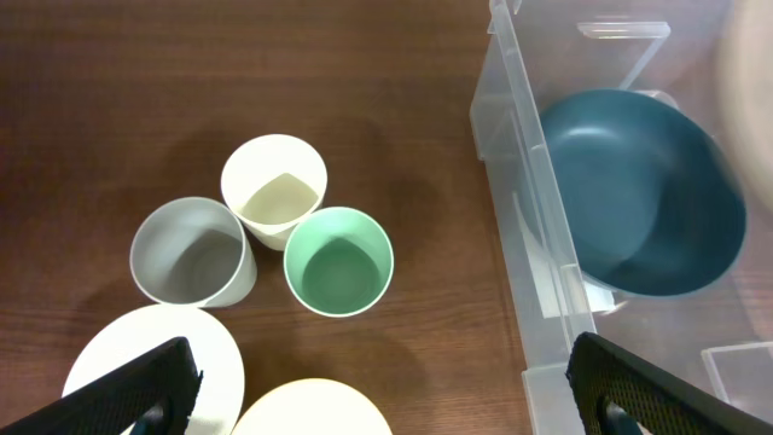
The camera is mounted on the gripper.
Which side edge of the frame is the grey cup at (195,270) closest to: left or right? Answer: left
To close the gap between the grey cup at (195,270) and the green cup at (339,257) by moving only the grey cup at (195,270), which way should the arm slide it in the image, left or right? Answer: right
